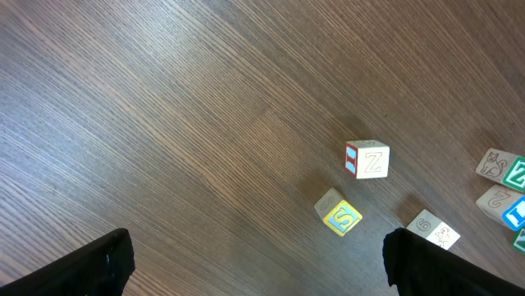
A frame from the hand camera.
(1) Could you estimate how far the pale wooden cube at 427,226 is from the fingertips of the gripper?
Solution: roughly 254 mm
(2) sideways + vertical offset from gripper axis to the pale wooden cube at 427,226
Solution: 172 mm to the right, then 122 mm down
